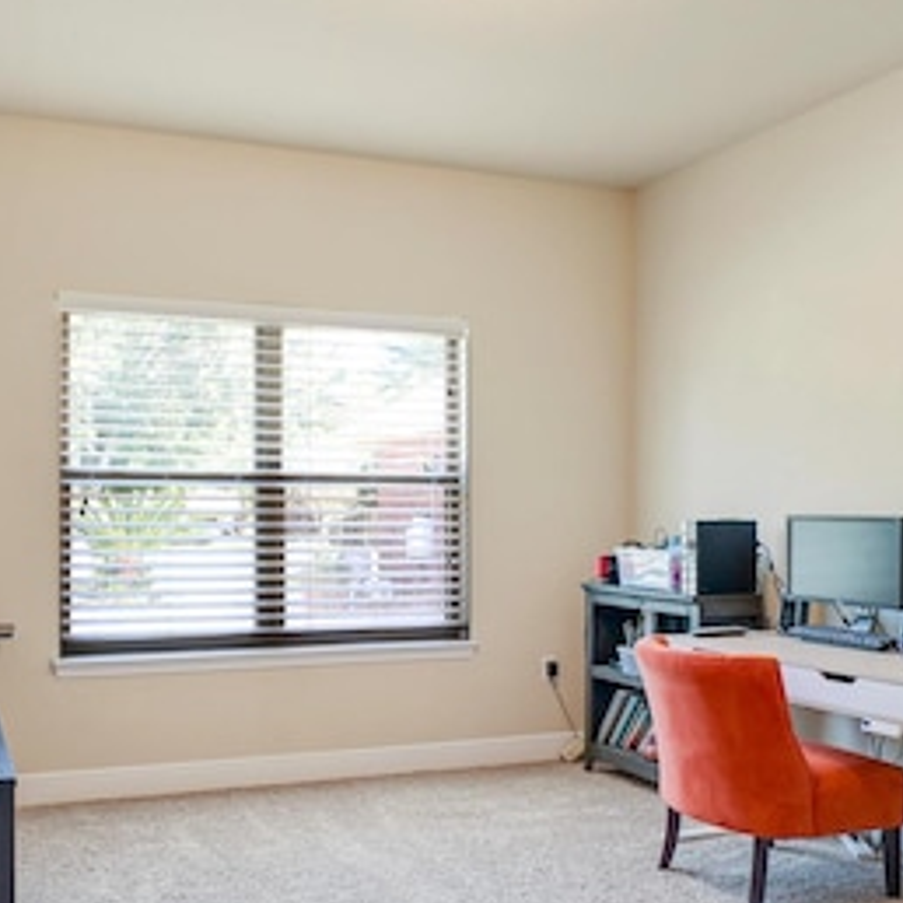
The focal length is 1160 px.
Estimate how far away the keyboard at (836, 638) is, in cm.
386.5
